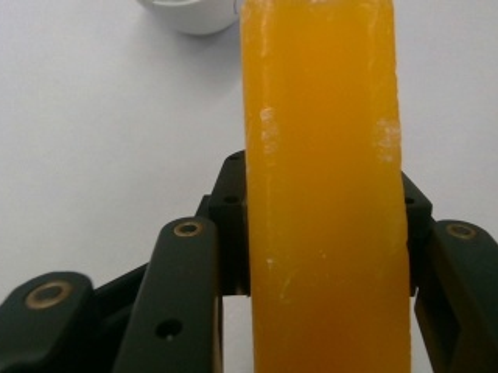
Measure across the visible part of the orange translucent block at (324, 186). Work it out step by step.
Physical size ~ 3.4 cm
Endpoints: (248, 189), (401, 183)
Size in pixels = sqrt((401 - 248)**2 + (189 - 183)**2) = 153 px
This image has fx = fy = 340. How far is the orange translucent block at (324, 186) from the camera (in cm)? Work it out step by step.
Depth = focal length * physical size / size in pixels = 340 * 3.4 / 153 = 7.6 cm
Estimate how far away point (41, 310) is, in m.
0.055
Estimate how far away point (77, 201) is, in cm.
20.9
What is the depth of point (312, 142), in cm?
7.4
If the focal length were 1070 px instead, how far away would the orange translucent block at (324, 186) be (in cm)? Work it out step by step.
Depth = focal length * physical size / size in pixels = 1070 * 3.4 / 153 = 23.8 cm
